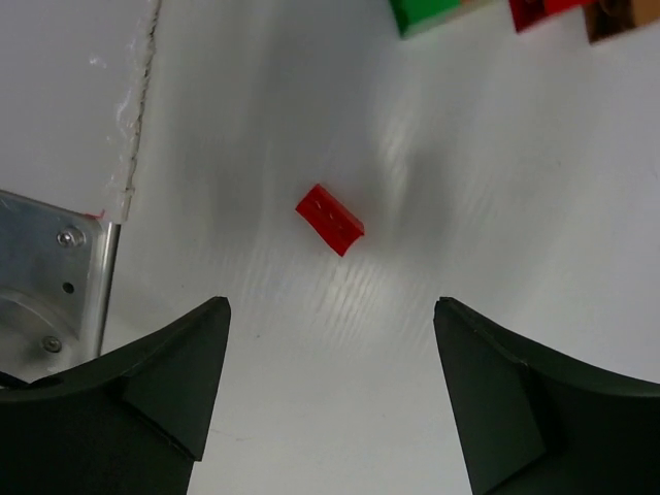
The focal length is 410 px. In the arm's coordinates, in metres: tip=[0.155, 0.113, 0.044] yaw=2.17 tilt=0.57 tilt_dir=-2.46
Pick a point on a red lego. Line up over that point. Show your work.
Red lego: at (335, 224)
Where the gripper would land: (337, 259)
Error right in the image: about -0.001 m
Error up in the image: about 0.020 m
Image right, in the arm's axes = (cos(yaw), sin(yaw)) = (cos(2.17), sin(2.17)) = (-0.564, 0.826)
Image up, in the arm's axes = (-sin(yaw), cos(yaw)) = (-0.826, -0.564)
Move = error right * image right + error up * image up = -0.001 * (-0.564, 0.826) + 0.020 * (-0.826, -0.564) = (-0.016, -0.012) m
Goal = tip + move = (0.155, 0.113) + (-0.016, -0.012) = (0.139, 0.101) m
Distance to move = sqrt((-0.016)^2 + (-0.012)^2) = 0.02000 m
Lined up to begin with (within 0.02 m)? 0.02000 >= 0.02, so no
